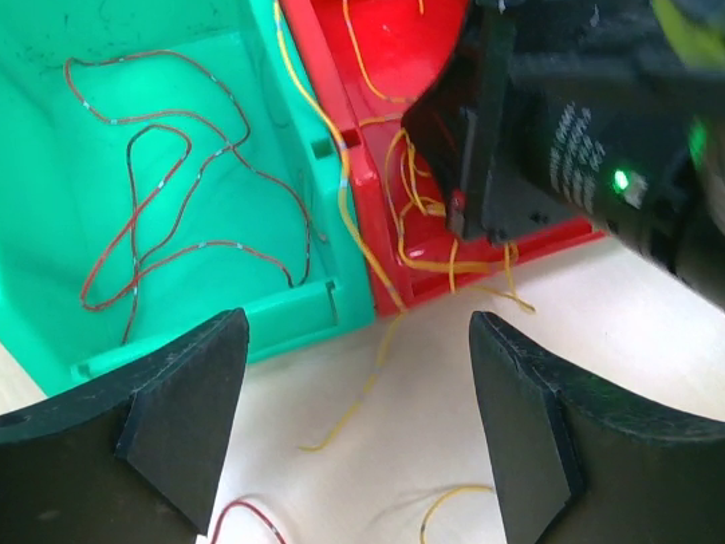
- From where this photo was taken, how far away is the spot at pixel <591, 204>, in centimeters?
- Roughly 14.0 cm from the viewpoint.
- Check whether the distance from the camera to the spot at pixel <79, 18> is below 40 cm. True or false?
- true
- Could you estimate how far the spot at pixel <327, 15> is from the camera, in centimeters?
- It's roughly 27.1 cm from the lens.
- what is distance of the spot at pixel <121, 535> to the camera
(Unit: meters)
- Around 0.079 m.
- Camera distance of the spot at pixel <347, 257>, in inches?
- About 7.1 in from the camera.
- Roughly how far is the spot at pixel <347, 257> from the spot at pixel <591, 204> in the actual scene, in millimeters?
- 80 mm or so.
